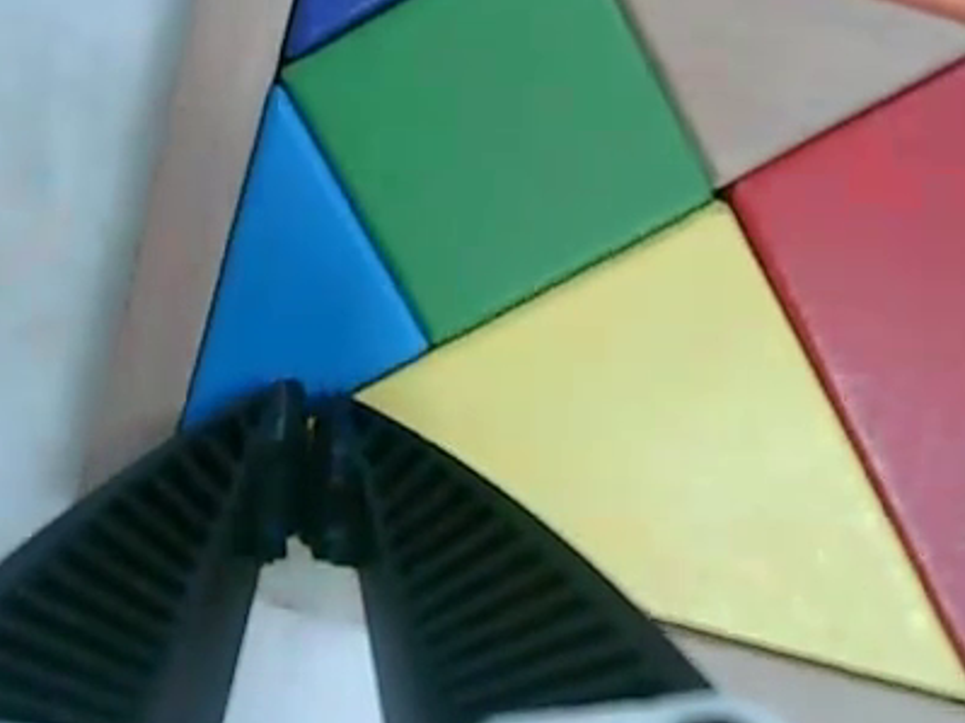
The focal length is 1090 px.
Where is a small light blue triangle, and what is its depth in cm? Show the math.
Position in the image: (286, 281)
Edges: (231, 251), (399, 296)
Span in pixels = √((399 - 231)² + (296 - 251)²) = 174 px
True span ≈ 2.0 cm
Distance = focal length · true span / span in pixels = 1090 · 2.0 / 174 = 12.5 cm
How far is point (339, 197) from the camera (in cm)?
12.3
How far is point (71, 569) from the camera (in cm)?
9.6
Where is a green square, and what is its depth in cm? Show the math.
Position in the image: (501, 139)
Edges: (356, 209), (645, 51)
Span in pixels = √((645 - 356)² + (209 - 51)²) = 329 px
True span ≈ 3.6 cm
Distance = focal length · true span / span in pixels = 1090 · 3.6 / 329 = 11.9 cm
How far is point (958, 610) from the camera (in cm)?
13.4
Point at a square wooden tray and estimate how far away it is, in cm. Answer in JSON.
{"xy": [199, 102], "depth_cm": 12.2}
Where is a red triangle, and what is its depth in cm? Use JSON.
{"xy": [946, 296], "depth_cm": 12.6}
